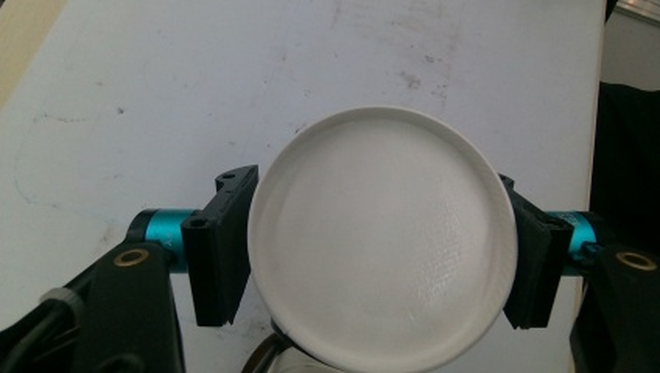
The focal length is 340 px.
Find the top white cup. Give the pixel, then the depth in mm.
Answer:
[382,237], 85 mm

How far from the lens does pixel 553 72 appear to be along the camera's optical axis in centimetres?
32.5

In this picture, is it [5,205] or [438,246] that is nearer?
[438,246]

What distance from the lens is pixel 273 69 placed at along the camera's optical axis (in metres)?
0.306

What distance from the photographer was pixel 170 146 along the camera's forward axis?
28.3cm

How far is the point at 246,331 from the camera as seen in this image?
25.3 cm

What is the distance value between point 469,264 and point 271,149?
0.748 ft

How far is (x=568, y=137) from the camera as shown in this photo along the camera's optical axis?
0.310 meters

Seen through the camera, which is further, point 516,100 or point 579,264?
point 516,100

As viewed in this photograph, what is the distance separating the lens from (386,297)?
0.267 ft

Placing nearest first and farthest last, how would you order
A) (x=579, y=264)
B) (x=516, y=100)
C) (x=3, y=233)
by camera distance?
(x=579, y=264), (x=3, y=233), (x=516, y=100)

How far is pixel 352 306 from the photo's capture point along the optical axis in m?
0.081

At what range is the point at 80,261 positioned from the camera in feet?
0.844

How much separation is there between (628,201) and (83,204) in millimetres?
619

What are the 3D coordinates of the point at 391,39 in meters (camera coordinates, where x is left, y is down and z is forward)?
(-0.059, -0.140, 0.322)

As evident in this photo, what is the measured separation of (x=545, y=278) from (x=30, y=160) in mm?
356

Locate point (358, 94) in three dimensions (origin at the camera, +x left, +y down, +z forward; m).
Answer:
(-0.026, -0.084, 0.306)

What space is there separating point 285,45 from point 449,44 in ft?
0.514
